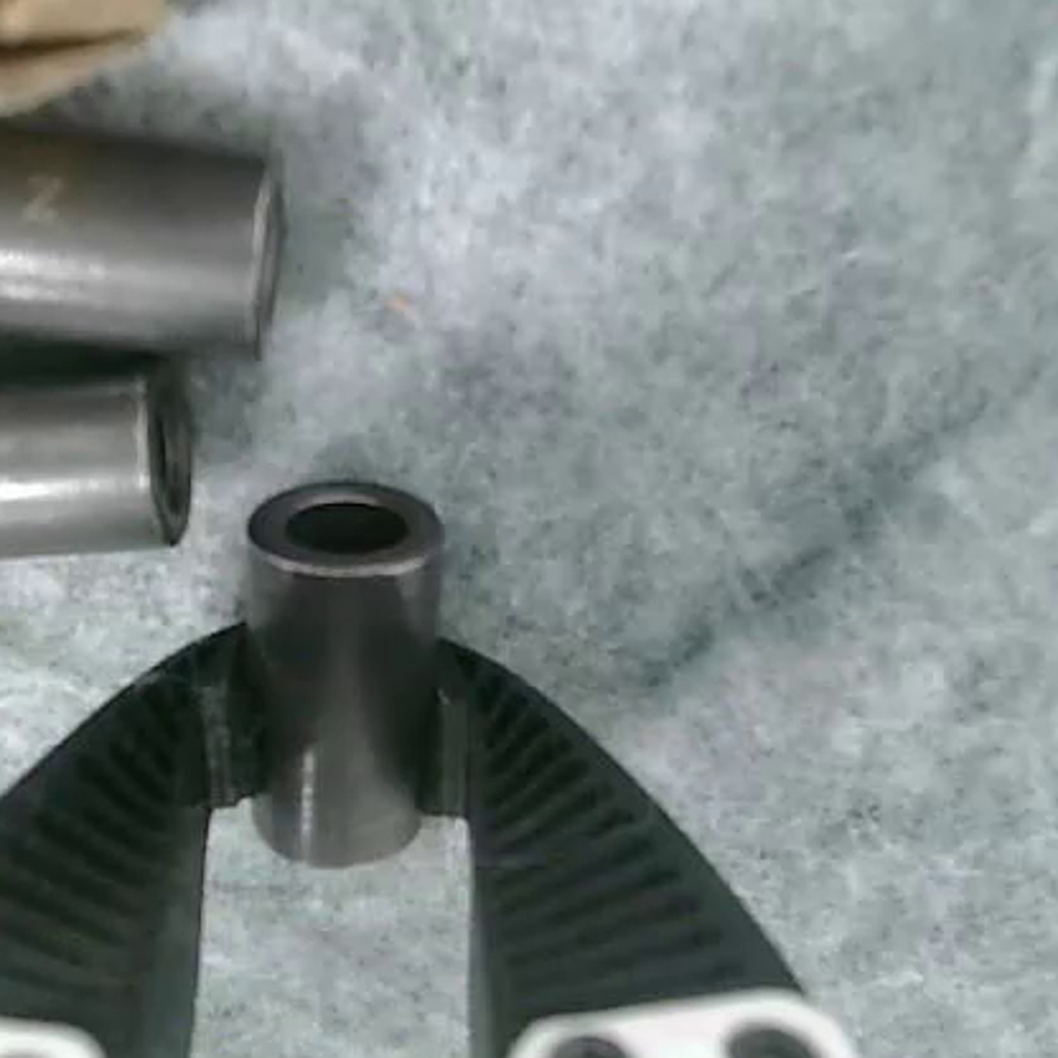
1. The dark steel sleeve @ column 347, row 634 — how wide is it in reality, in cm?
1.7
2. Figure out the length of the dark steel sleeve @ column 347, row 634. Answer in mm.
38
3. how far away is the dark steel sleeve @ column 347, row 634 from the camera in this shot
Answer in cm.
10.0
